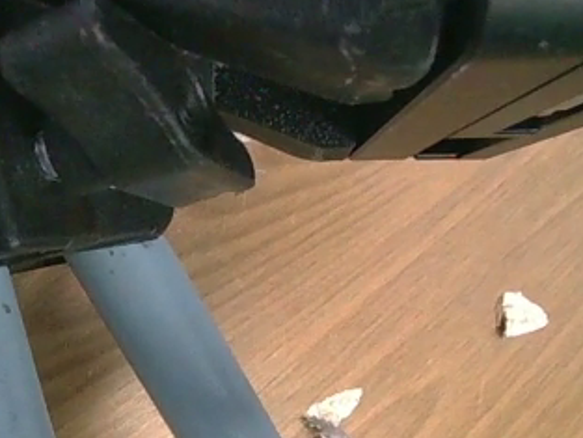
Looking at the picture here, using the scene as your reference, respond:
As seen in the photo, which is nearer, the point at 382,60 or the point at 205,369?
the point at 382,60

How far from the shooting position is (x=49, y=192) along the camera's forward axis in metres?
0.072

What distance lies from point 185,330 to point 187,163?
0.122 ft

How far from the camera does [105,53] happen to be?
0.196ft

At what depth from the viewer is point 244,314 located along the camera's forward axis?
0.526ft

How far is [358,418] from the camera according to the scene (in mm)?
174

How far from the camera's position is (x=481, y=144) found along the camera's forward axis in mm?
94

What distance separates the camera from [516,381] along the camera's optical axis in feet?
0.668

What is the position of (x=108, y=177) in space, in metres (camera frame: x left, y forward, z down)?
(0.019, 0.075, -0.004)

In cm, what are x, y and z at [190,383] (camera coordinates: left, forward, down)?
(1.4, 10.1, 2.3)

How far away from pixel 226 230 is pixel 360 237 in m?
0.036

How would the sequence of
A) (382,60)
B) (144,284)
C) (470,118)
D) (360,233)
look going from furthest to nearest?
(360,233) > (144,284) > (470,118) > (382,60)

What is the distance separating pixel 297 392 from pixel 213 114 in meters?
0.103

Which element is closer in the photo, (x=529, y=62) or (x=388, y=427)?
(x=529, y=62)

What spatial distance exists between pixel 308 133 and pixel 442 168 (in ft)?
0.333

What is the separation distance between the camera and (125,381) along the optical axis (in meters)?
0.144

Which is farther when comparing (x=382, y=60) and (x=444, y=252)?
(x=444, y=252)

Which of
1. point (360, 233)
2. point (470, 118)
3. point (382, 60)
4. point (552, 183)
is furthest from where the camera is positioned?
point (552, 183)

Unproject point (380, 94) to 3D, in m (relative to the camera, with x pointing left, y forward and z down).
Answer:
(-0.007, 0.058, -0.009)

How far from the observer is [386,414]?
179mm

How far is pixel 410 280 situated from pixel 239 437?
0.093 metres

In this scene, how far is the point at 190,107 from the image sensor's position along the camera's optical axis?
0.232ft

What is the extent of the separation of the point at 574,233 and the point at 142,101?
0.182 metres
